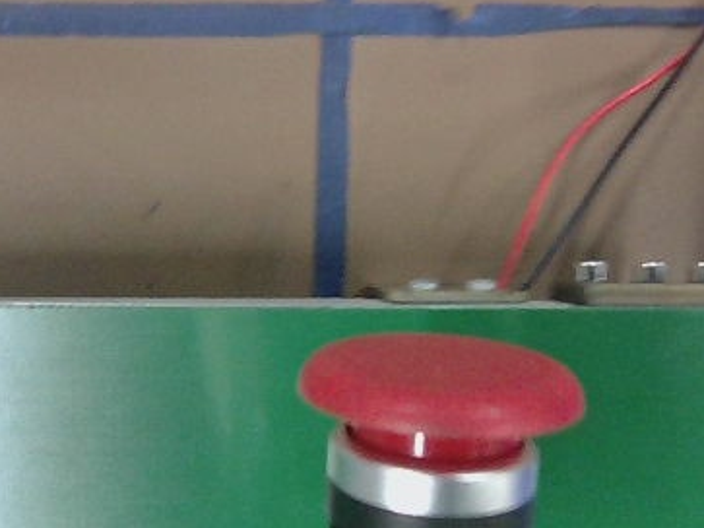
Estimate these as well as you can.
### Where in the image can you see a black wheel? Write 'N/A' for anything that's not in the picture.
N/A

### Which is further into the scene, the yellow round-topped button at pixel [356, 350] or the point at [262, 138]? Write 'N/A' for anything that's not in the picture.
N/A

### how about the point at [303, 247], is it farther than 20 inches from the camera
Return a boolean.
False

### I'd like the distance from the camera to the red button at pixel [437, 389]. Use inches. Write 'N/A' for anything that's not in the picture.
5.2 inches.

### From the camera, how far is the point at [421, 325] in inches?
8.4 inches.

